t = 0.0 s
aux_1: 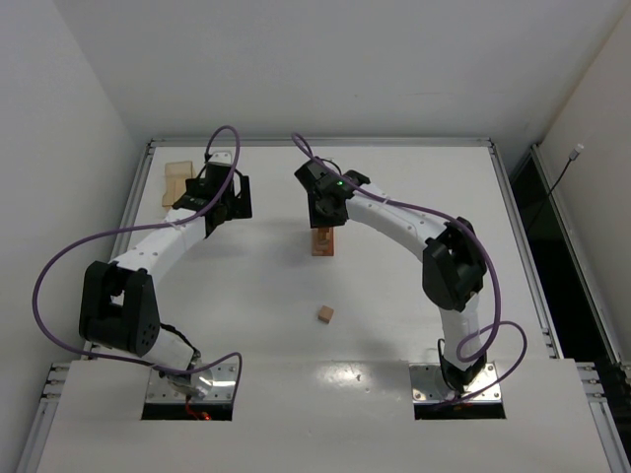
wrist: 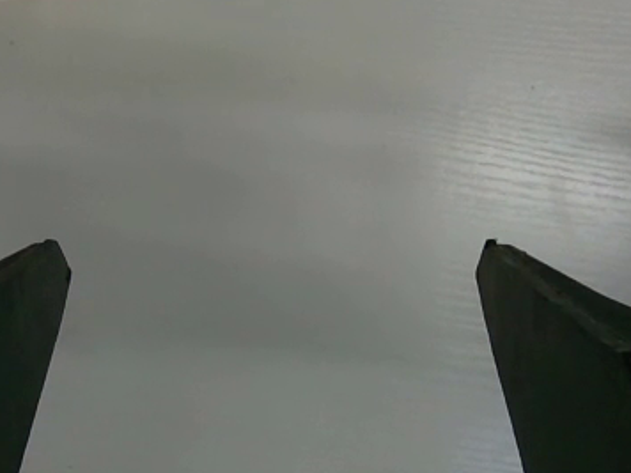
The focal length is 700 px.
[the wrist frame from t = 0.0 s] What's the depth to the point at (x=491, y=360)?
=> It's roughly 11.1 inches from the lens.
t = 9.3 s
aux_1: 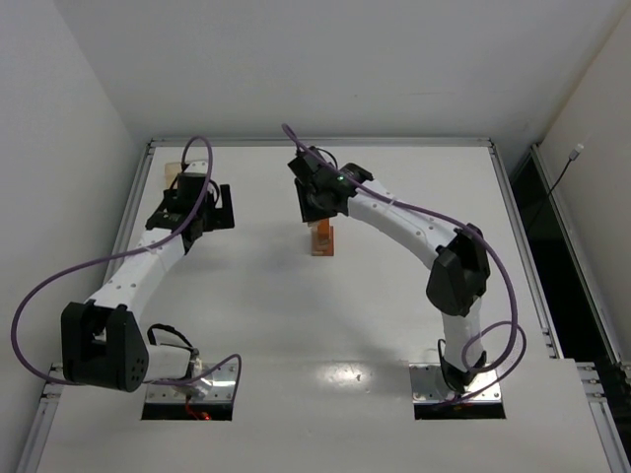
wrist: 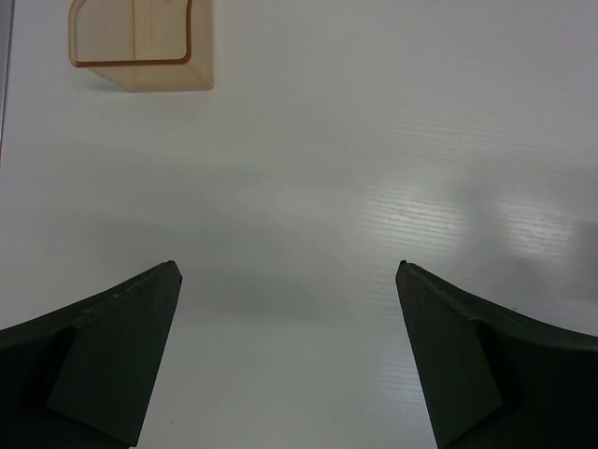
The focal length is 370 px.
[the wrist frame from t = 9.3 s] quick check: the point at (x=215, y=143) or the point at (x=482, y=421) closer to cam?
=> The point at (x=482, y=421) is the nearer one.
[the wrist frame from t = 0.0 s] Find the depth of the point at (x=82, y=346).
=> I'd say 11.6 inches.
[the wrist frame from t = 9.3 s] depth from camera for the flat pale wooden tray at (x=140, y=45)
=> Close to 11.5 inches.
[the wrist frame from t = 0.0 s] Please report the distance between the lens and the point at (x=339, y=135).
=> That's 10.8 inches.
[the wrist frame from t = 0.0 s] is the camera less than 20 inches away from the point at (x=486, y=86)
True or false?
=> true
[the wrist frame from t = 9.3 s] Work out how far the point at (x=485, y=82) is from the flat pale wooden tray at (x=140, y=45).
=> It comes to 10.8 inches.
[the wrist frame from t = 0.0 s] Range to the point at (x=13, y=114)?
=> Depth: 11.1 inches.
